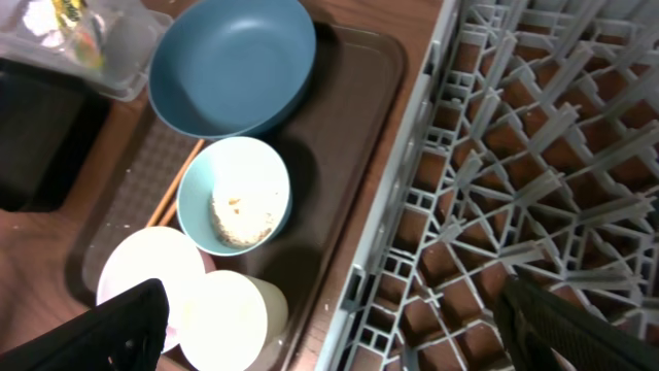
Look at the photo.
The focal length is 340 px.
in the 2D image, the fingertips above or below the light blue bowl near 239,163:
below
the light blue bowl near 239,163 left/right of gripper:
left
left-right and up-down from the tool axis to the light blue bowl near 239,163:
left by 95 millimetres, down by 58 millimetres
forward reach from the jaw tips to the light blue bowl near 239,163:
263 millimetres
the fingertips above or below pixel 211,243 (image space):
below
